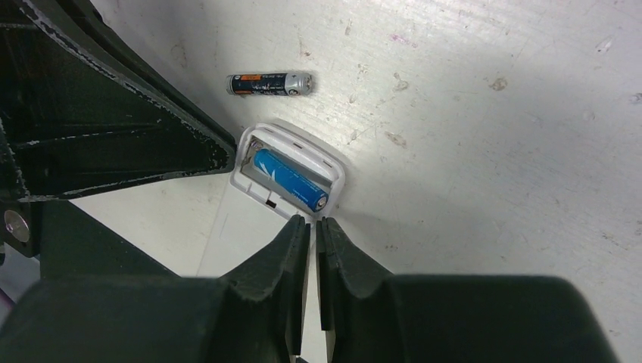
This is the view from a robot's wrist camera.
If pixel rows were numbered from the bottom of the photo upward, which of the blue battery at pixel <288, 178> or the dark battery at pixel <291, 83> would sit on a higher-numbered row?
the dark battery
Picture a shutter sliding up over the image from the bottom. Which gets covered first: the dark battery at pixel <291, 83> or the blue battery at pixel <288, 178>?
the blue battery
